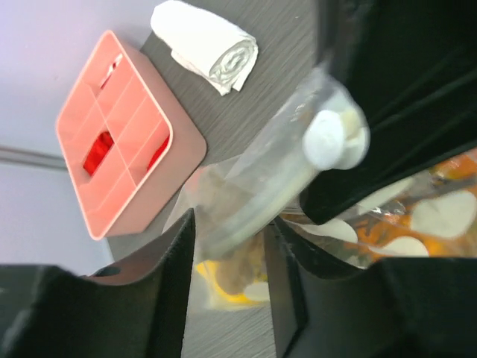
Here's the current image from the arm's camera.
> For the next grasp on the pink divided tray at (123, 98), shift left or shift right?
Going by the photo, left.
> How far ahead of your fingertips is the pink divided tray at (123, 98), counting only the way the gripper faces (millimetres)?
341 mm ahead.
